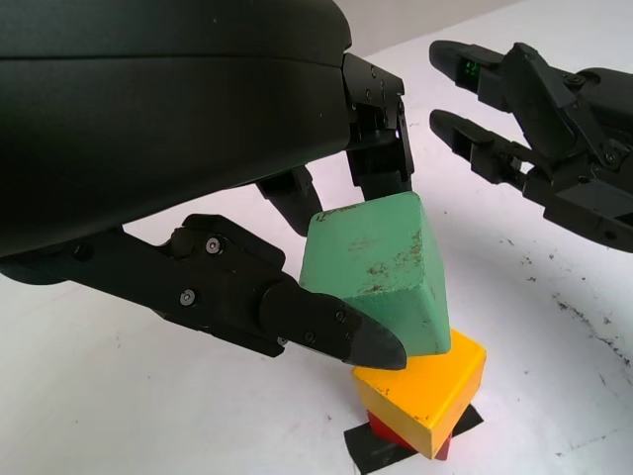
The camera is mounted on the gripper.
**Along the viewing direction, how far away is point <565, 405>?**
8.8 in.

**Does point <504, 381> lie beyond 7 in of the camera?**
Yes.

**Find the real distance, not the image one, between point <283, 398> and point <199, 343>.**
3.2 in.

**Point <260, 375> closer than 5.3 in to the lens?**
No.

